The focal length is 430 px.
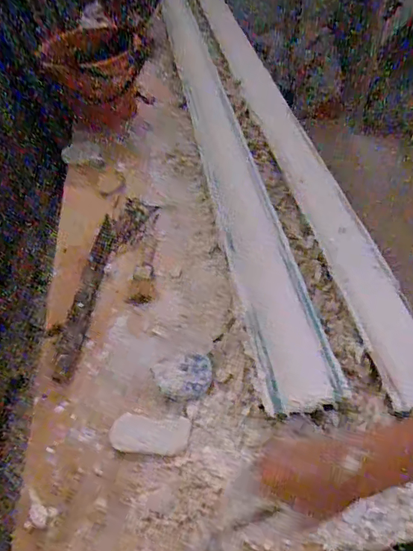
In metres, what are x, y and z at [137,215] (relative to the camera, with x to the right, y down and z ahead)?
(-0.157, -0.135, 0.987)

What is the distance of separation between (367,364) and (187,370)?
0.270 metres

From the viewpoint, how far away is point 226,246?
2.651 feet

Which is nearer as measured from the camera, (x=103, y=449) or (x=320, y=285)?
(x=103, y=449)

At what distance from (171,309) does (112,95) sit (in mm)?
677

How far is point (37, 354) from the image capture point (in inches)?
29.20

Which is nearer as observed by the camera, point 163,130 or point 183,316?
point 183,316

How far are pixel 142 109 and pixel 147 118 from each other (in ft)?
0.085

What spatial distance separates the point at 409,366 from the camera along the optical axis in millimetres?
622

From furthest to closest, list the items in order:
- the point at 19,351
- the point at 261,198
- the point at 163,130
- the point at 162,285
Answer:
the point at 163,130, the point at 261,198, the point at 162,285, the point at 19,351

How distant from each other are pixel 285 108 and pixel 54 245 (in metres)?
0.628

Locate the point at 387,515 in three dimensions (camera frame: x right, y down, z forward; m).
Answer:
(0.220, 0.293, 0.522)

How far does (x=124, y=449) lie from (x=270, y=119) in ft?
2.833

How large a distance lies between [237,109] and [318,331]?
2.967 feet

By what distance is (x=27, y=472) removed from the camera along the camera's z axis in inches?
24.11

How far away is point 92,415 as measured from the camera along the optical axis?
2.150 ft

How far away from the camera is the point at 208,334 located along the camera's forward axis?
0.721 meters

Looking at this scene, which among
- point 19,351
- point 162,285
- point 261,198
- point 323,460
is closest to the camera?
point 323,460

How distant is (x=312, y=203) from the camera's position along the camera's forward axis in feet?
2.841

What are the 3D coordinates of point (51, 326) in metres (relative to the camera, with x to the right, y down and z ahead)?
(-0.280, 0.093, 0.785)

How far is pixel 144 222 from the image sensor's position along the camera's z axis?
3.193ft

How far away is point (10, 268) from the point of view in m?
0.853

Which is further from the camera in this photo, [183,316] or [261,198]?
[261,198]
